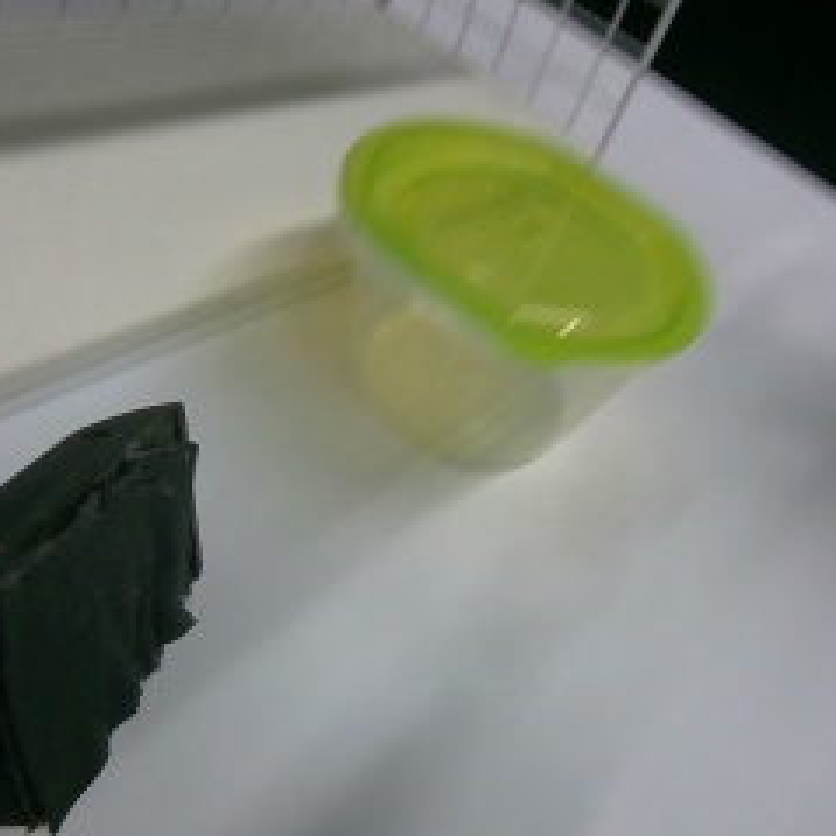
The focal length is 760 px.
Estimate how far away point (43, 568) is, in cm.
6.1
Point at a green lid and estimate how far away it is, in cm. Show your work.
Position in the image: (557, 264)
Edges: (373, 133), (679, 349)
Apparent size = √((679 - 373)² + (349 - 133)²) = 375 px
Physical size ≈ 10.0 cm
Distance from the camera = focal length · physical size / apparent size = 760 · 10.0 / 375 = 20.3 cm
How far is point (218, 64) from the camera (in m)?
0.304
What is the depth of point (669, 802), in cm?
17.3
